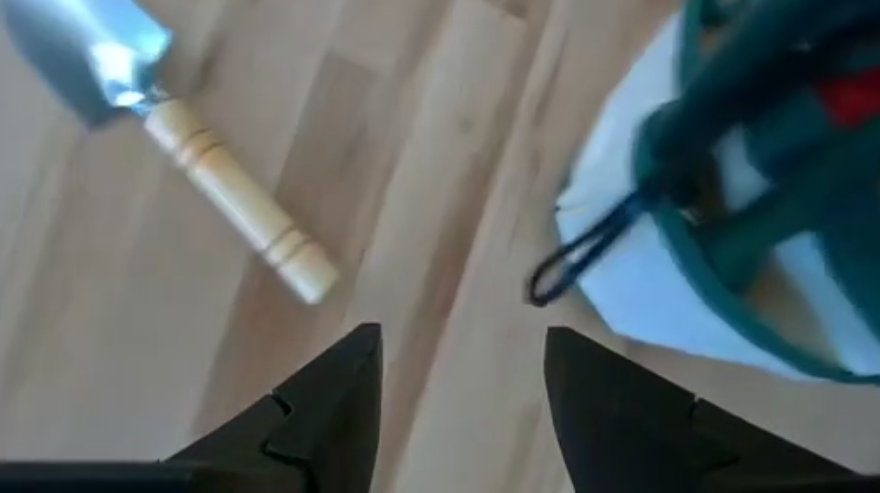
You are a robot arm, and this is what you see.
**Sorting the image centre and the wooden handle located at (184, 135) by x descending, which comes first, the object or the centre?**
the centre

**Rotating the image by a half turn, which half holds the wooden handle, right or left?**
right

